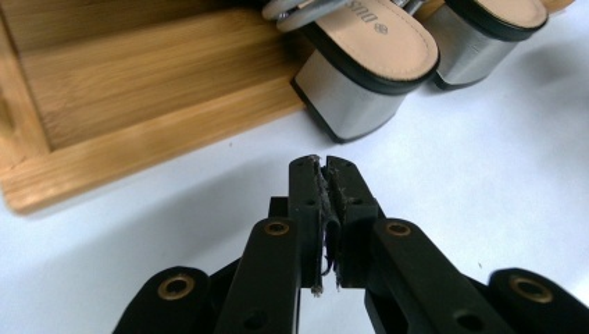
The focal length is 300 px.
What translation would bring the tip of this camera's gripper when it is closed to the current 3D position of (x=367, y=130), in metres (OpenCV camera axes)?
(0.031, -0.028, 0.055)

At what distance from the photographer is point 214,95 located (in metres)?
0.170

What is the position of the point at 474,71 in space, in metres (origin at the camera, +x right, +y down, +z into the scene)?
(0.120, -0.064, 0.199)

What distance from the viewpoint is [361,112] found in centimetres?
15.1

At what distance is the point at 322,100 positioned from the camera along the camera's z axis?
16.1 cm

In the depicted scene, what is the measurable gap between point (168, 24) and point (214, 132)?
80mm

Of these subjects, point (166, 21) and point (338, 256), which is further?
point (166, 21)

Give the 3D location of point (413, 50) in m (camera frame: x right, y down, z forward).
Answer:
(0.054, -0.053, 0.136)

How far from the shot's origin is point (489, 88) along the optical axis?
0.235m

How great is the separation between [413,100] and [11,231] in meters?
0.232

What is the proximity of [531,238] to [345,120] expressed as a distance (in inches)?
5.92

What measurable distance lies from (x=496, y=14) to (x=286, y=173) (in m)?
0.144

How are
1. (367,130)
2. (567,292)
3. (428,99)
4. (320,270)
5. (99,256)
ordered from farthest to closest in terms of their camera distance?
(428,99), (367,130), (99,256), (320,270), (567,292)

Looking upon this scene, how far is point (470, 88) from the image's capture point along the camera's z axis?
0.229 meters

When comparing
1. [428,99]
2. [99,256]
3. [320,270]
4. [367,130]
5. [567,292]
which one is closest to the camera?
[567,292]

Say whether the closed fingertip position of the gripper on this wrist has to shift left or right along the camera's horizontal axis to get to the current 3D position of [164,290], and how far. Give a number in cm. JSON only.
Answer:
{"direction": "left", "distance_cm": 3.4}

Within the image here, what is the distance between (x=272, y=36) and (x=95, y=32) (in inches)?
4.01

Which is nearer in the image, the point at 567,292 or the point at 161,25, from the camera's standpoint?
the point at 567,292

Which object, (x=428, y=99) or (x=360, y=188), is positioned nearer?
(x=360, y=188)

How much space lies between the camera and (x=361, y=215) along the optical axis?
0.079 m

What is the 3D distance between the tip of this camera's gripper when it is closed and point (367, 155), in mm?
82

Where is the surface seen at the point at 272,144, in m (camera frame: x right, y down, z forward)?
(-0.012, -0.013, 0.173)

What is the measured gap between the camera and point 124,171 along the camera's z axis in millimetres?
141

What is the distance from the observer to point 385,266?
0.066 m

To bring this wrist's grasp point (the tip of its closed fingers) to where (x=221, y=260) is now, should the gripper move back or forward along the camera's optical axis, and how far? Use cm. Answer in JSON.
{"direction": "forward", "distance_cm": 3.2}

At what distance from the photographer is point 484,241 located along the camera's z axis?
185 millimetres

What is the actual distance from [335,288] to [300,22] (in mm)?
128
